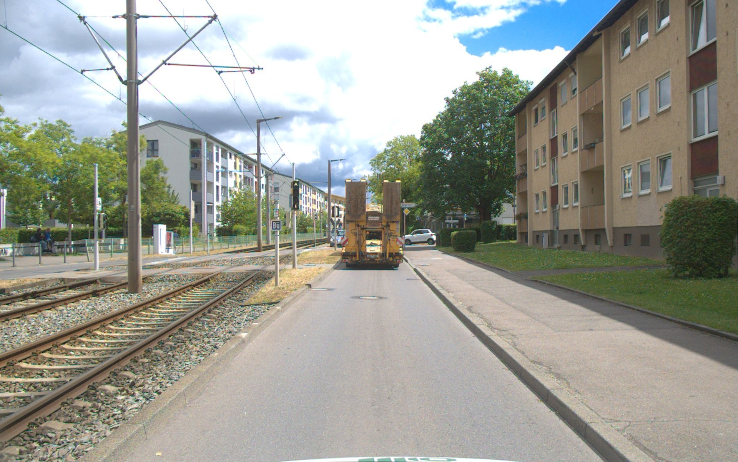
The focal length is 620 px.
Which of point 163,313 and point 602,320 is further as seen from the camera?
point 163,313

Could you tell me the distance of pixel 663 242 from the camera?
14508 mm

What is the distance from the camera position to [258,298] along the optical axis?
45.4ft

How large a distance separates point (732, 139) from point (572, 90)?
16099 mm

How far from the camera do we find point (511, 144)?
156 feet

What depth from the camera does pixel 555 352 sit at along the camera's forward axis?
24.2 feet

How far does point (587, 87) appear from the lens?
31.3 metres

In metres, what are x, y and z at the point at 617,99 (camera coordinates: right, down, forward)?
(10.48, -5.24, 26.77)

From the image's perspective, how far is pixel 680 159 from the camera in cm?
2116

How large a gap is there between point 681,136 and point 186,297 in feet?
55.0

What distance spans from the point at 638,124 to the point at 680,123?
11.8 feet

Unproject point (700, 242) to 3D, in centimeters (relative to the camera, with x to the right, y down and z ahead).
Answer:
(726, 33, 1385)

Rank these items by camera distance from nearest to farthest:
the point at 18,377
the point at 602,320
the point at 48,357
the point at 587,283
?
the point at 18,377 < the point at 48,357 < the point at 602,320 < the point at 587,283

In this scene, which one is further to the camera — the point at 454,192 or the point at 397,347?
the point at 454,192

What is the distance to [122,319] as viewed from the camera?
39.3 feet

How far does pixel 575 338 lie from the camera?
27.0 ft

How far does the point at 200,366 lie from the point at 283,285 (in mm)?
10472

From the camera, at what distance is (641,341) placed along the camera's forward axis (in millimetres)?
7870

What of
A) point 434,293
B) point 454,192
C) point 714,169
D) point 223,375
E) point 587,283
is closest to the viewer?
point 223,375

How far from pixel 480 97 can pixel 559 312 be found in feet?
129

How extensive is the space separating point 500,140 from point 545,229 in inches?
517

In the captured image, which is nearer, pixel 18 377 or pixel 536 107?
pixel 18 377

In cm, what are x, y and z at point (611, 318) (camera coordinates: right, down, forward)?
(372, 138, 978)
